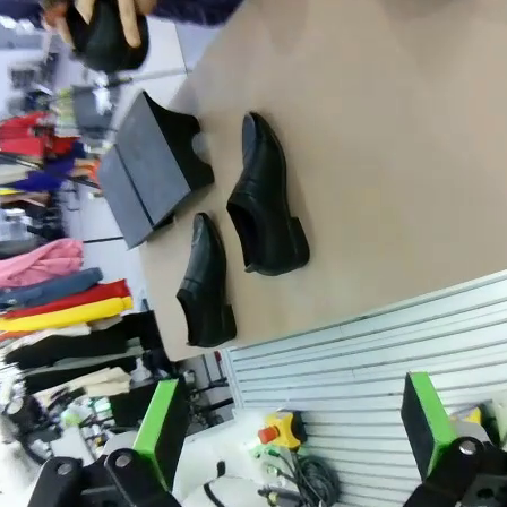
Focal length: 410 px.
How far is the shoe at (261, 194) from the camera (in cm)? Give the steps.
True size ≈ 9.2 cm
Edge pixels: (228, 203), (286, 188)
Size in the image = √((286 − 228)² + (203 − 188)²) = 60 px
Distance from the camera = focal length × true size ÷ size in the image = 410 × 9.2 ÷ 60 = 62.9 cm
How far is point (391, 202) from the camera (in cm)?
50.4
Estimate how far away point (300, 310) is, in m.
0.673
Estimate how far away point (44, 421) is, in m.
0.700
